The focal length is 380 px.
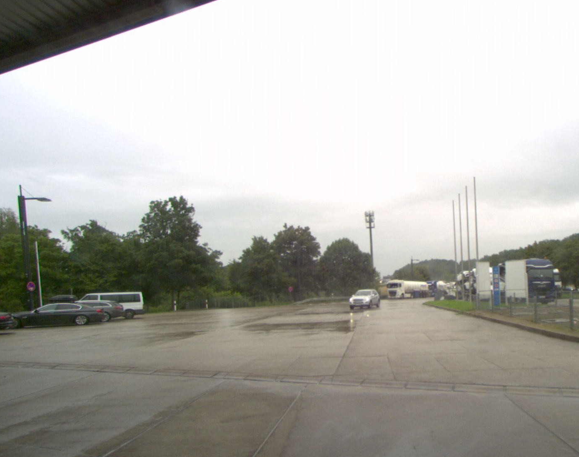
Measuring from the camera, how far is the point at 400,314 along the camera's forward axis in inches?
909

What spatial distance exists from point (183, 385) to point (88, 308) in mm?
20960

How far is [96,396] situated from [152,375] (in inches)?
52.5

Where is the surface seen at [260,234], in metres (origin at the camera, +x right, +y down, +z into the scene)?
(-3.72, 1.02, 59.58)

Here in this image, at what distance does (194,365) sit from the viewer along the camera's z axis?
9.30 meters

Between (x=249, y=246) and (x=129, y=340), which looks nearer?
(x=129, y=340)

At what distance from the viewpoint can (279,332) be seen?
53.0ft

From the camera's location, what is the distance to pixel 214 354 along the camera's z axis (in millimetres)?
10992

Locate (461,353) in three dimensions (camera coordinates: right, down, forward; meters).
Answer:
(4.27, 3.06, 8.50)

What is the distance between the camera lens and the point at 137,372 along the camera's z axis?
896 centimetres

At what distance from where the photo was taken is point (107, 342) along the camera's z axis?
1601 centimetres

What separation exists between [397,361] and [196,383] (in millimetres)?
4173

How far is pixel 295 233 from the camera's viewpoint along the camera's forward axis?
6130cm

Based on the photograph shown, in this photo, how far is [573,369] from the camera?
19.6 feet

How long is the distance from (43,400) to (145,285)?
146 feet

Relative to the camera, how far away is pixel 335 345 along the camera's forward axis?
11099mm

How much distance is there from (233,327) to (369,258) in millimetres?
49179

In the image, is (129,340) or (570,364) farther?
(129,340)

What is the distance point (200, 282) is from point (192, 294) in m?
8.90

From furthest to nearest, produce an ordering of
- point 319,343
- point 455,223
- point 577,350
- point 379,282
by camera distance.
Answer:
1. point 379,282
2. point 455,223
3. point 319,343
4. point 577,350

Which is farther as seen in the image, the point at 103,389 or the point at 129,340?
the point at 129,340

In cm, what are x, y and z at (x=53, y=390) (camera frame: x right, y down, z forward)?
(-424, 307, 795)

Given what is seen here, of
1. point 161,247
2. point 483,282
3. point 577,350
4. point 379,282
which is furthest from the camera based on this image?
point 379,282
